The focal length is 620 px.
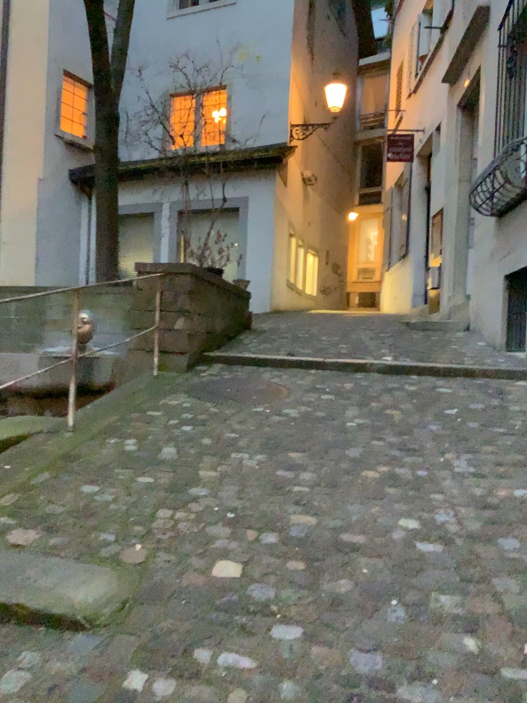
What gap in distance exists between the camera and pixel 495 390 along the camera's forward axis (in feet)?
14.6

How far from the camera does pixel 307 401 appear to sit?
13.7ft

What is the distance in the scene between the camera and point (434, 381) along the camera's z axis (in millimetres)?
4698

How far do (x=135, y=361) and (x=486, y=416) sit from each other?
2651 millimetres

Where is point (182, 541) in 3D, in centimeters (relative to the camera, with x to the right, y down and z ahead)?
(-31, 71, 233)

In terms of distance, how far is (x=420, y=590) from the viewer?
210 centimetres

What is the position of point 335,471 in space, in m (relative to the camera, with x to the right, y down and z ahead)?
(0.36, 0.59, 3.04)

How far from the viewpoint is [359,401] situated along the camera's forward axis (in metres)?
4.21

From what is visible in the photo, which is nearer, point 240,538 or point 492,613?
point 492,613

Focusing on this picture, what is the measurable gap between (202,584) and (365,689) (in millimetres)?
649

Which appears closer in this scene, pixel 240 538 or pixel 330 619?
pixel 330 619

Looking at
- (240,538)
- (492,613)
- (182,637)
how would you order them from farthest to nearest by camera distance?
(240,538) → (492,613) → (182,637)

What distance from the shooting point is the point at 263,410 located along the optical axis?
3948 mm

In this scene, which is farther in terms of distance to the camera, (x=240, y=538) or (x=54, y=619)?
(x=240, y=538)

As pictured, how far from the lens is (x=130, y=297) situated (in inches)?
194

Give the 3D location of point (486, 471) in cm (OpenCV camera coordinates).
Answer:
(111, 60, 308)

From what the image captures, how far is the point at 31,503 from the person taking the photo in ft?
8.36

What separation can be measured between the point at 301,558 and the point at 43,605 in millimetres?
882

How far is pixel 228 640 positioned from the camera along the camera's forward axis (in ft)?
5.97

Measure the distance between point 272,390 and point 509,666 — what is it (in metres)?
2.80

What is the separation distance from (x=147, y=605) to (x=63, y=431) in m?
1.70

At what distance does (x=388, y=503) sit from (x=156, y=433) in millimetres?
1374

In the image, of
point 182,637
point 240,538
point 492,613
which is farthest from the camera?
point 240,538
